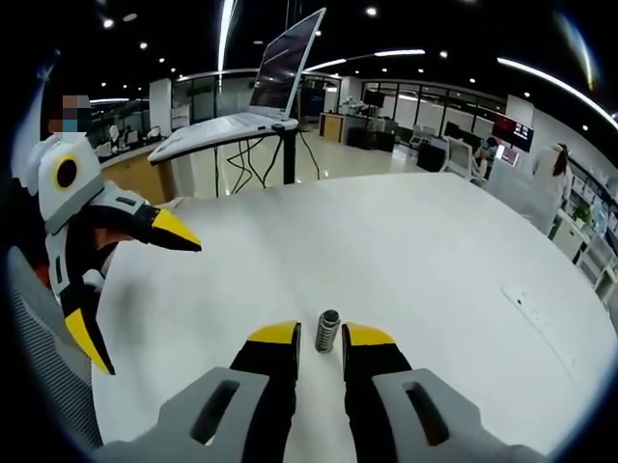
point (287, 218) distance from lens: 34.3 cm.
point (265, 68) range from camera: 41.3 cm.
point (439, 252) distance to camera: 29.5 cm.
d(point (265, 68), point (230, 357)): 63.3 cm.
